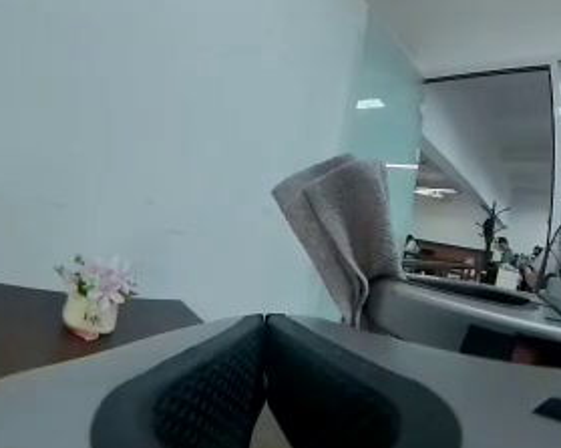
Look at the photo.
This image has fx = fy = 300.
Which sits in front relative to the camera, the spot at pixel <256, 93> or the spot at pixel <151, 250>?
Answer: the spot at pixel <151, 250>
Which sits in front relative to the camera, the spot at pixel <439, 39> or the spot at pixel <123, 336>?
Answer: the spot at pixel <123, 336>
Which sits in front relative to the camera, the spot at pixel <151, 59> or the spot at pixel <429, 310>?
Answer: the spot at pixel <429, 310>
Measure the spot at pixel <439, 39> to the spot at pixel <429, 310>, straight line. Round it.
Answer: 275 centimetres
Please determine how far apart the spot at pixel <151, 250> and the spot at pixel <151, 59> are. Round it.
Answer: 65 centimetres
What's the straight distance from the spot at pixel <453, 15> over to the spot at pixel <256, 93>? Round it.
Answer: 208 centimetres
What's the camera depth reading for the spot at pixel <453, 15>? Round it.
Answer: 196 centimetres
